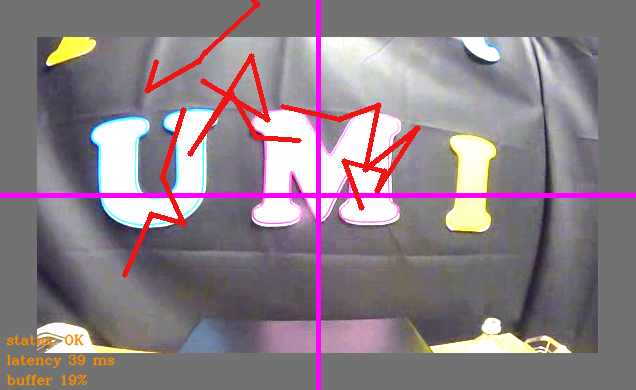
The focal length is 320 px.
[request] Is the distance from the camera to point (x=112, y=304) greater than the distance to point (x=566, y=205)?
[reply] no
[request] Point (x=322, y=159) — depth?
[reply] 76.3 centimeters
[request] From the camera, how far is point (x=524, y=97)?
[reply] 91.4 centimeters
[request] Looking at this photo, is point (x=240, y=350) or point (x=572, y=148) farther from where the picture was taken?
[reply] point (x=572, y=148)
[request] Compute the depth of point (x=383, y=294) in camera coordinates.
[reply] 76.4 centimeters
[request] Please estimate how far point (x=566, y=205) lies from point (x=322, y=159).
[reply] 82.9 centimeters
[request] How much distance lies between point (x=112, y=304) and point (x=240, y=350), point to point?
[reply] 53.8 centimeters
